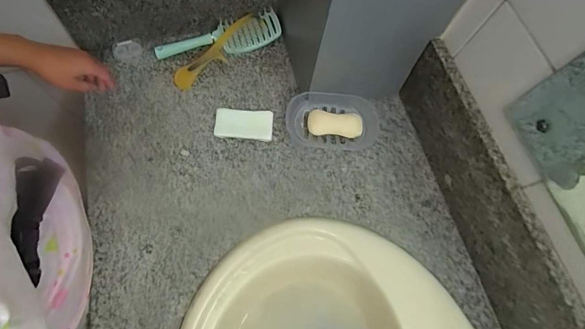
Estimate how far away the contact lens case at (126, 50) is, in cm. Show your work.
Edges: (112, 51), (143, 51)
Real size parallel to the image plane ≈ 6.3 cm
Size in the image = 143 − 112 = 31 px
Focal length ≈ 350 px
Distance from the camera = focal length × real size / size in the image = 350 × 6.3 / 31 = 71.1 cm
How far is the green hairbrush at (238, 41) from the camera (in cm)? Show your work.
Edges: (156, 58), (277, 16)
Real size parallel to the image plane ≈ 25.8 cm
Size in the image = √((277 − 156)² + (58 − 16)²) = 128 px
Distance from the camera = focal length × real size / size in the image = 350 × 25.8 / 128 = 70.5 cm
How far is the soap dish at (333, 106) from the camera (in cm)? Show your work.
Edges: (285, 117), (378, 125)
Real size parallel to the image plane ≈ 16.6 cm
Size in the image = √((378 − 285)² + (125 − 117)²) = 93 px
Distance from the camera = focal length × real size / size in the image = 350 × 16.6 / 93 = 62.5 cm
